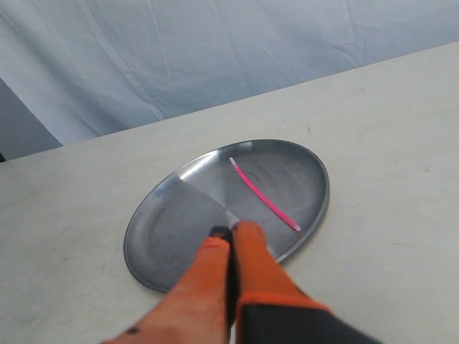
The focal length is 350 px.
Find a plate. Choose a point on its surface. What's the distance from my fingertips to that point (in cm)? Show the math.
Where the fingertips would meet: at (233, 256), depth: about 12.0 cm
Plate: at (204, 195), depth: about 46.9 cm
Forward = object depth - fingertip depth = 46.9 - 12.0 = 34.9 cm
Right of the fingertips: about -3.3 cm
Down from the fingertips: about 1.7 cm
Total distance = sqrt(forward^2 + right^2 + down^2) = sqrt(34.9^2 + (-3.3)^2 + 1.7^2) = 35.1 cm
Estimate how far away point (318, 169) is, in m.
0.405
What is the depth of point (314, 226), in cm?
34.1
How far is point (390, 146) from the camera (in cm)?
41.3
